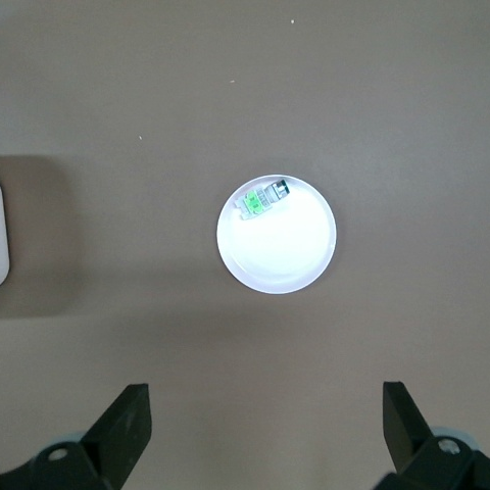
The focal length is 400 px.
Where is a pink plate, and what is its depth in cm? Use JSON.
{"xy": [290, 255], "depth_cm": 62.8}
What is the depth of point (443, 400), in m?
0.66
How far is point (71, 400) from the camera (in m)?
0.65
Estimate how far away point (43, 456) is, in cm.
10.2
